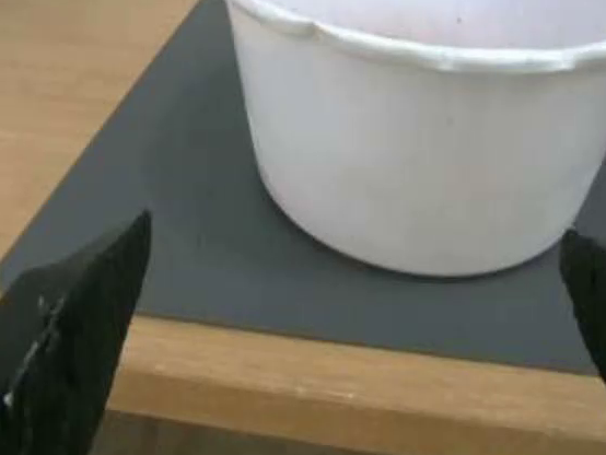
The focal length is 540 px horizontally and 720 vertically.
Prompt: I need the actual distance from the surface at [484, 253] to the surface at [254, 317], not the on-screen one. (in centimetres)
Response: Roughly 10.5 cm

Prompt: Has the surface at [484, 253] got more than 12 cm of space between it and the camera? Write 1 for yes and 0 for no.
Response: 1

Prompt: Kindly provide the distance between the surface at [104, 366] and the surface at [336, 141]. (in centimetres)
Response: Roughly 13.8 cm

